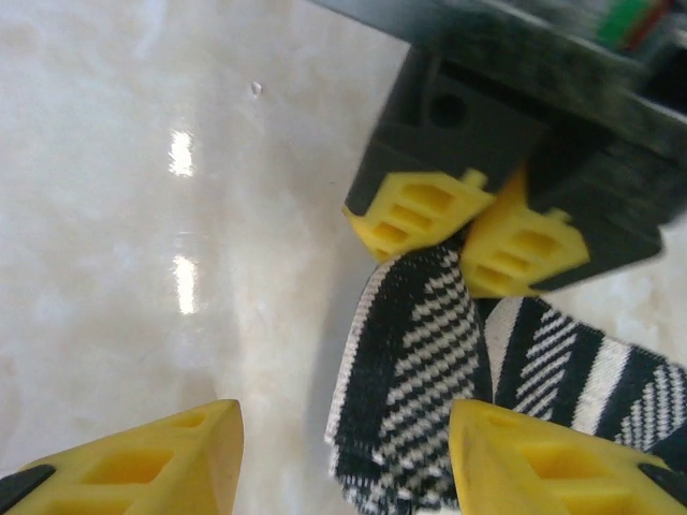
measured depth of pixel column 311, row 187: 5.7 in.
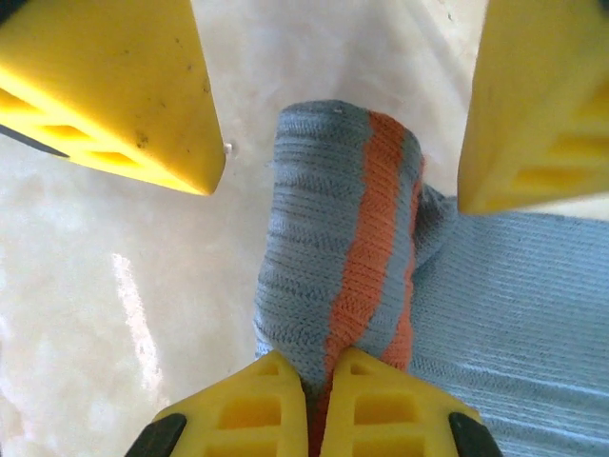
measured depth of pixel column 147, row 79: 2.9 in.
